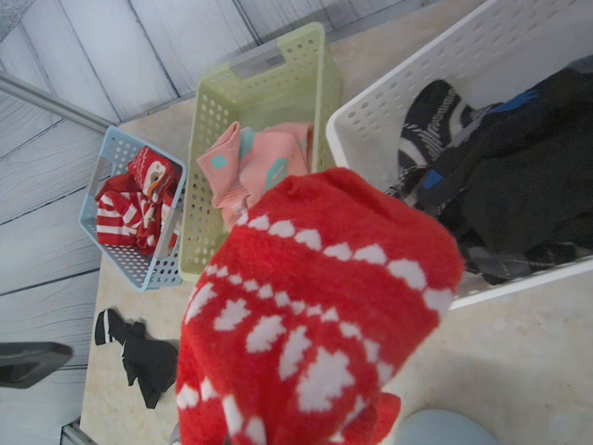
Please tell me whether the point at x=332, y=106 or the point at x=486, y=256 is farther from the camera.
point at x=332, y=106
